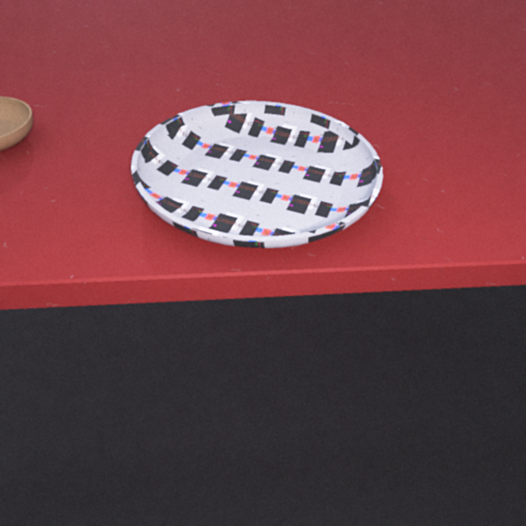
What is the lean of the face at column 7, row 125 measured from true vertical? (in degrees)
89
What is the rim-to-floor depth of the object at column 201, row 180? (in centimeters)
2
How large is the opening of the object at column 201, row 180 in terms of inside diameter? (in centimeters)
21
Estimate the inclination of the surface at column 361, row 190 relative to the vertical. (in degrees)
60
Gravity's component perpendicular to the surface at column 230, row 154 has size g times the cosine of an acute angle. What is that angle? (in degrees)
0
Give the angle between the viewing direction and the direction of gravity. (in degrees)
45
